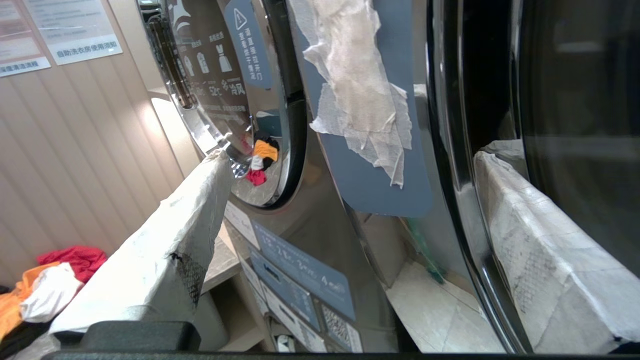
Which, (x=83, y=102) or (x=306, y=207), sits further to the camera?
(x=83, y=102)

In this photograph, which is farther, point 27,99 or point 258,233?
point 27,99

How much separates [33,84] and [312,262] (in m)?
1.338

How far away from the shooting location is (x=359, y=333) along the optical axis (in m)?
0.496

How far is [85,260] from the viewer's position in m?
1.339

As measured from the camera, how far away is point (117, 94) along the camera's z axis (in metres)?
1.324

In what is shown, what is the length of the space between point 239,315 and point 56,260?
2.498 ft

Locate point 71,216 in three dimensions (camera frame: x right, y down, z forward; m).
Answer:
(-1.016, 0.133, 1.324)

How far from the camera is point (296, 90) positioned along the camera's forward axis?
1.182ft

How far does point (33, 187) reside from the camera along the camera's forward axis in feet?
4.075

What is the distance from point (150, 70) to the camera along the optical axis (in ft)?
4.385

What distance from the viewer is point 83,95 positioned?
126.7cm

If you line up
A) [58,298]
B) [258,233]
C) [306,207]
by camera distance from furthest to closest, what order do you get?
[58,298] > [258,233] > [306,207]

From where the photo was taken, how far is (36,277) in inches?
48.20

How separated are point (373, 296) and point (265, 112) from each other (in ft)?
0.937

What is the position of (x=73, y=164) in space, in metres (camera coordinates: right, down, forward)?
(-0.982, -0.078, 1.290)

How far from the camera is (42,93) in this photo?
1.205m

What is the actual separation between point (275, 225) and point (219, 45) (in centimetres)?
28.2

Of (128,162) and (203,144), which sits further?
(128,162)

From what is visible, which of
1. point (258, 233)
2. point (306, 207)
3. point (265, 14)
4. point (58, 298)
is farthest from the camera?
point (58, 298)

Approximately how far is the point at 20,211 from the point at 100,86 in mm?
565

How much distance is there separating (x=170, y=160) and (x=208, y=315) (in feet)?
2.294

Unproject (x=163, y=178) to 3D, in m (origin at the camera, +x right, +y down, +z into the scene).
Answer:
(-0.709, -0.023, 1.475)
